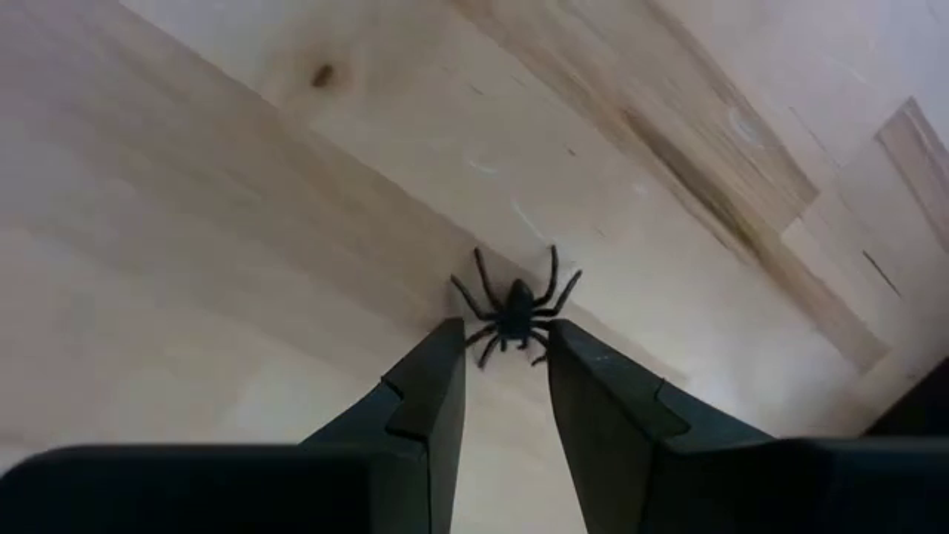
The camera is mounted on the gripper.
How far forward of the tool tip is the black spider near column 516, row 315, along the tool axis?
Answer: 0.2 inches
